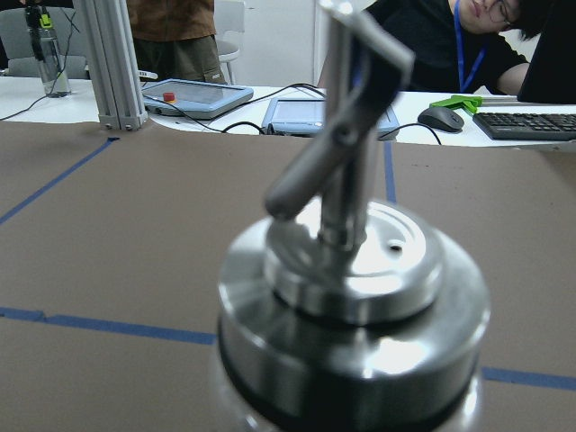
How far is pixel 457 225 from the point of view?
422 mm

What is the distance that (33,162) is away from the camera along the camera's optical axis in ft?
1.805

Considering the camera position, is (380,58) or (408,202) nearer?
(380,58)

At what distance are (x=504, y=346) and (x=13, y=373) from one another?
328mm

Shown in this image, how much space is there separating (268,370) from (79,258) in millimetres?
296

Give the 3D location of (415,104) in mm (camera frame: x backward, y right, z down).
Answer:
(-1112, 337, -293)

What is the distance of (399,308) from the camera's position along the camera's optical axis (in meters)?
0.135

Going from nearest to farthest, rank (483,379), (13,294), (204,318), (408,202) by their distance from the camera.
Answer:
(483,379)
(204,318)
(13,294)
(408,202)

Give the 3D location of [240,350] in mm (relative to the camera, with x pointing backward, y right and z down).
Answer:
(-143, -17, 47)

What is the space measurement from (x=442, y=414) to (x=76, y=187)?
0.472 m

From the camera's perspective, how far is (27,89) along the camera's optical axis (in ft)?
4.148

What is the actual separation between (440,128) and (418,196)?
0.547 metres

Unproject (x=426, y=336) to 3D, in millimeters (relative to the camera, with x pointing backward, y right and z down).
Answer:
(-137, 45, 40)

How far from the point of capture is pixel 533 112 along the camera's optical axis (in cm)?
103.5

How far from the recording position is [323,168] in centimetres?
13.1

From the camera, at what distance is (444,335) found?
13.8 cm

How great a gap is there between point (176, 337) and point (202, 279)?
6.4cm

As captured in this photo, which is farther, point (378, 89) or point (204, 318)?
point (204, 318)

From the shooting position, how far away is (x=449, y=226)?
0.420m

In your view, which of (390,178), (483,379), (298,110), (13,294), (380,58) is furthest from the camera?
(298,110)

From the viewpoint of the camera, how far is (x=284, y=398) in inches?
5.42

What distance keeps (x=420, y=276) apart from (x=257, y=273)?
0.059 m

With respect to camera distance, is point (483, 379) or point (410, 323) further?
point (483, 379)
